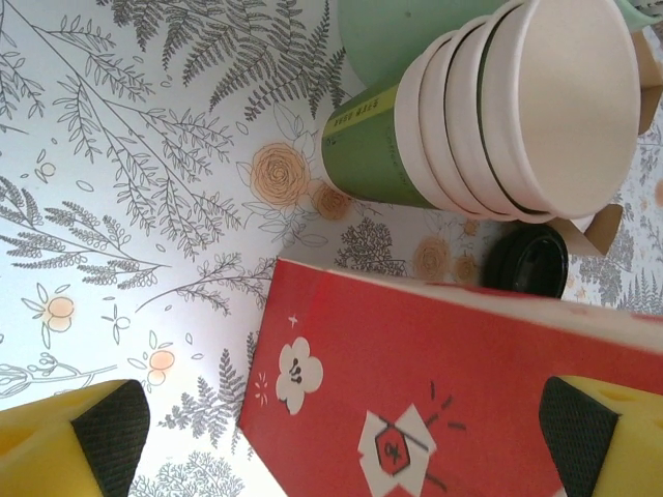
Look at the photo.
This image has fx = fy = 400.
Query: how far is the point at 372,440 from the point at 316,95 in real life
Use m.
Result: approximately 0.209 metres
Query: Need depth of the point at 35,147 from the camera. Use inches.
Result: approximately 7.4 inches
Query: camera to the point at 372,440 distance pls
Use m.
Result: approximately 0.151 metres
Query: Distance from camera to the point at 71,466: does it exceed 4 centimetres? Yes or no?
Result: yes
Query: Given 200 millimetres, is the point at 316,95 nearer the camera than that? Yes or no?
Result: no
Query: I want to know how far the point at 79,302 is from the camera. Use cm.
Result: approximately 20.3 centimetres
